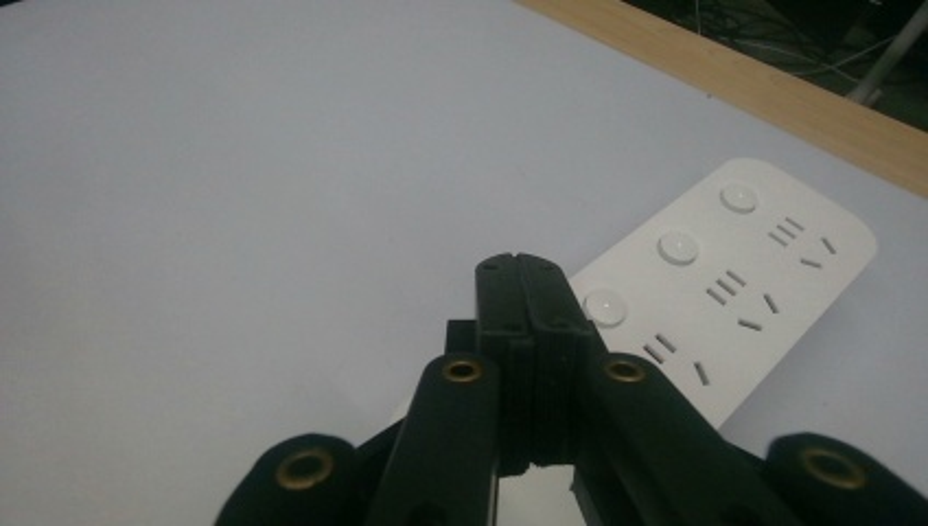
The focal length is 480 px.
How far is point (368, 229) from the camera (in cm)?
22.9
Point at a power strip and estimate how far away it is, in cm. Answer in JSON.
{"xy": [708, 292], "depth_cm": 17.3}
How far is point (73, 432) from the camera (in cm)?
17.1
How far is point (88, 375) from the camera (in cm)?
18.3
